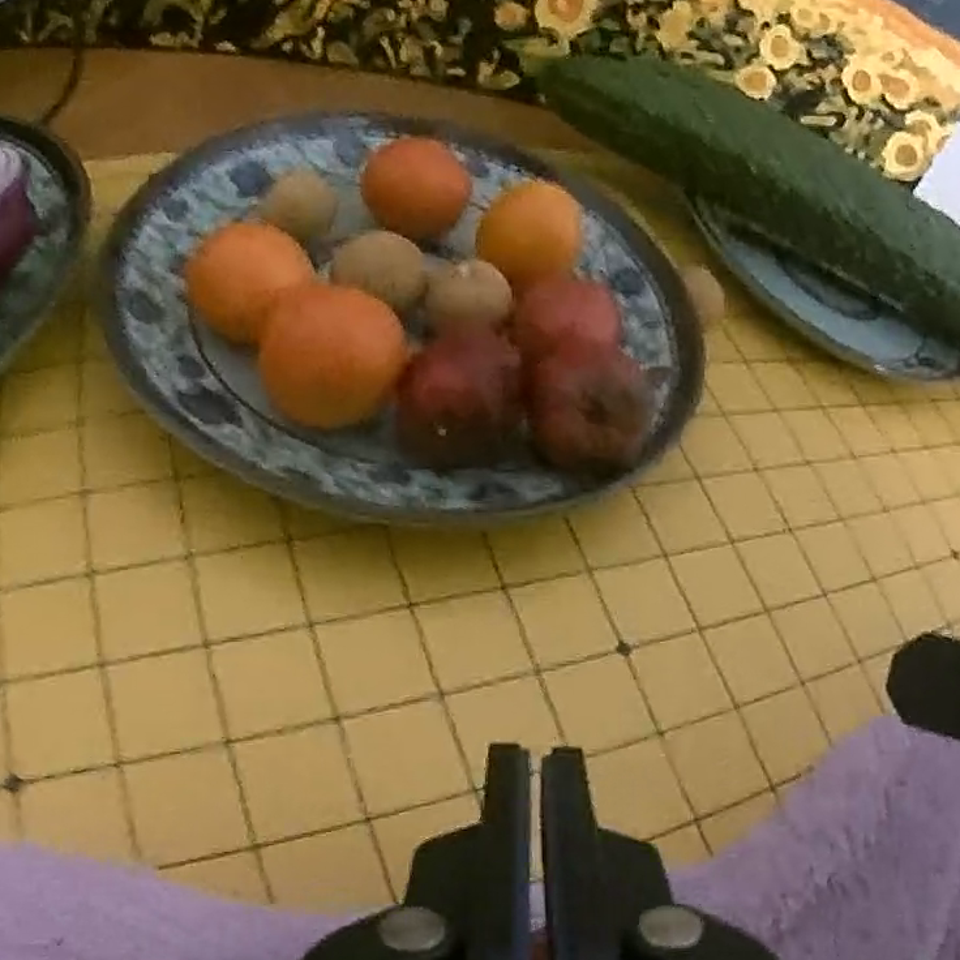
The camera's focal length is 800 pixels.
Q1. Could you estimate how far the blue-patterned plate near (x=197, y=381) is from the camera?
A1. Approximately 187 mm.

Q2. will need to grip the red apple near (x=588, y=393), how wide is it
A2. Maybe 30 mm.

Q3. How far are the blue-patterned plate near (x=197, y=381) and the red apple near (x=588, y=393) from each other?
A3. Approximately 98 mm.

